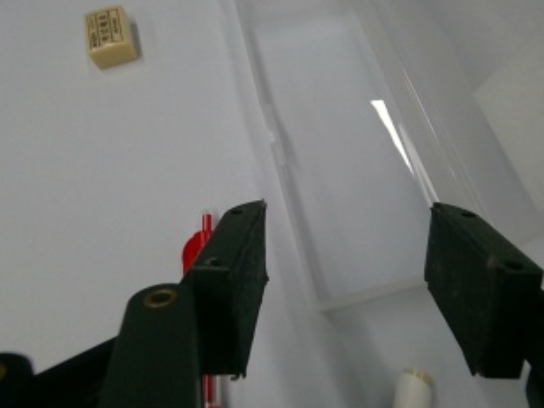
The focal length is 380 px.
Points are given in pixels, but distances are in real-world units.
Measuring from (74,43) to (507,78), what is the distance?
0.237 metres

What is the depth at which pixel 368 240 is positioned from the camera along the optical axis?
16.7cm

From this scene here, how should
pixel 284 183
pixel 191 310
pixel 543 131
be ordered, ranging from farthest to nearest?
1. pixel 284 183
2. pixel 543 131
3. pixel 191 310

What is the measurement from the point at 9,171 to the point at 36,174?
0.015 metres

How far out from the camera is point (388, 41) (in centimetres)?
21.1

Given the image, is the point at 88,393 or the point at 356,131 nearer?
the point at 88,393

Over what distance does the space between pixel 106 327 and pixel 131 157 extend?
8.3cm

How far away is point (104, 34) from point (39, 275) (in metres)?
0.133

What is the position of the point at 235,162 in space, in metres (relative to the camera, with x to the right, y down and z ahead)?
(-0.018, -0.020, 0.192)

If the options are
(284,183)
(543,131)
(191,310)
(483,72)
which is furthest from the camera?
(284,183)

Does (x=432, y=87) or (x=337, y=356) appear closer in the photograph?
(x=337, y=356)

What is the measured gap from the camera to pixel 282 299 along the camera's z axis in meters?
0.162

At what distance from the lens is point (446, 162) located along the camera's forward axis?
17.6cm

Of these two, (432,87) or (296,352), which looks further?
(432,87)

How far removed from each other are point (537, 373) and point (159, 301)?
6.7 cm

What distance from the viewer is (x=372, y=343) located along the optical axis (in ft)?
0.491

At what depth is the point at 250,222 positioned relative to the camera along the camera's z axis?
9.0cm

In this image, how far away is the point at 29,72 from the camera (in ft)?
0.771

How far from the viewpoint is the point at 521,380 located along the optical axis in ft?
0.434

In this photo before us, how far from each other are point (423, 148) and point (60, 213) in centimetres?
17.8

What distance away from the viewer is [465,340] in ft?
0.250

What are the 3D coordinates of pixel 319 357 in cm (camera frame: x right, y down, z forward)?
(1.9, 6.1, 15.1)

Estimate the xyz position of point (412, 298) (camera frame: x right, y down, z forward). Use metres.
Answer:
(0.059, 0.039, 0.154)
